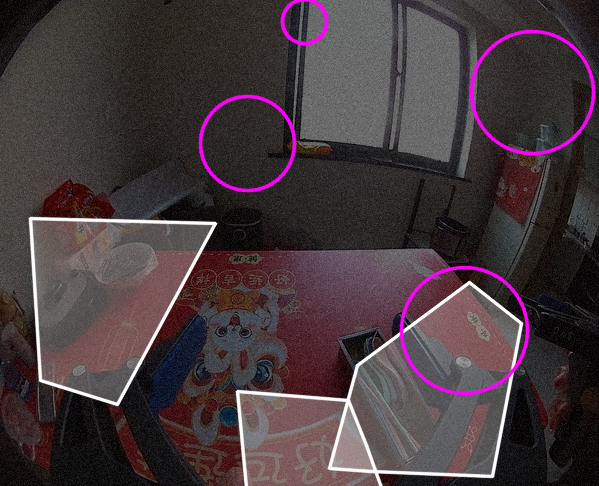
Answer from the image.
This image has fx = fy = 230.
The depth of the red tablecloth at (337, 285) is 61.3cm.
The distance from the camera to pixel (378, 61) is 106.7cm.
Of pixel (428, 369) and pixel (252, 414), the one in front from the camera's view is pixel (428, 369).
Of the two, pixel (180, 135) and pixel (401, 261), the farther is pixel (180, 135).
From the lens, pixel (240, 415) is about 30.3cm away.
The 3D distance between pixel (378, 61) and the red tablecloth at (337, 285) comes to 146.2cm.
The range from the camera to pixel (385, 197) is 144.5cm.
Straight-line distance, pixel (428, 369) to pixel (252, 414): 35.1cm.
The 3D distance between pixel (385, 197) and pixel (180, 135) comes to 135.7cm.
